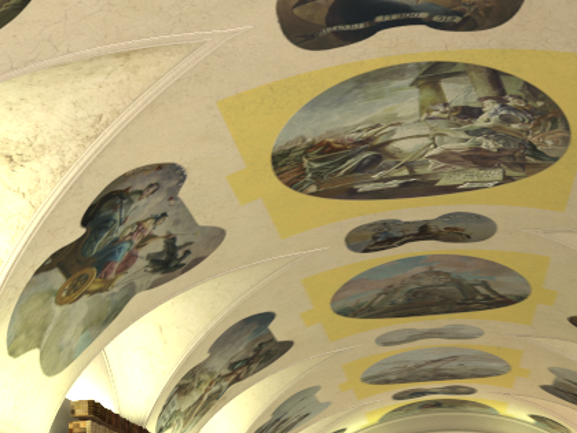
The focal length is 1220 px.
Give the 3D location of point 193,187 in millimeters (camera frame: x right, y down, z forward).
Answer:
(-1209, -358, 15519)

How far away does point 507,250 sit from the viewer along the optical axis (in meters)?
20.7

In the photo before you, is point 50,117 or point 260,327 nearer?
point 50,117

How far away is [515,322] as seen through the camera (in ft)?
84.0

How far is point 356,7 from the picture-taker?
12.4m

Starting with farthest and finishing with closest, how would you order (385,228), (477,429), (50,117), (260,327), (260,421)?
(477,429)
(260,421)
(260,327)
(385,228)
(50,117)

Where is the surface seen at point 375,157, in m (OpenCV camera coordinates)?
(1.15, -0.77, 16.41)

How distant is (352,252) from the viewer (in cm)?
2035

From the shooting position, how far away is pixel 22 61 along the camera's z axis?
11160mm

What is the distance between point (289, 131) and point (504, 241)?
642 centimetres

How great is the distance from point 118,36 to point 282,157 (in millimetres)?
4460

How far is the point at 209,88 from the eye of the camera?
13.3 metres

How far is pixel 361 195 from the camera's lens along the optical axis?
17794 millimetres

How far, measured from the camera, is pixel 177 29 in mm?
11954

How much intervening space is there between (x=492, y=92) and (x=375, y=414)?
23.5 m

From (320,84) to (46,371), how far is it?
18.4 feet

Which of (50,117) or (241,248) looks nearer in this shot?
(50,117)

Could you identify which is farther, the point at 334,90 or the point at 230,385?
the point at 230,385

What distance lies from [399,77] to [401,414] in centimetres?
2529

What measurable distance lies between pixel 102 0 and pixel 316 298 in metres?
12.2

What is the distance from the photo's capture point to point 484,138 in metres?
15.9

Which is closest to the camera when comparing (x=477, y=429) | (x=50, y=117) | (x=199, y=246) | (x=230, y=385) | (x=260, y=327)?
(x=50, y=117)

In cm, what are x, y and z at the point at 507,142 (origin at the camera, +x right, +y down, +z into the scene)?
(281, -94, 1598)
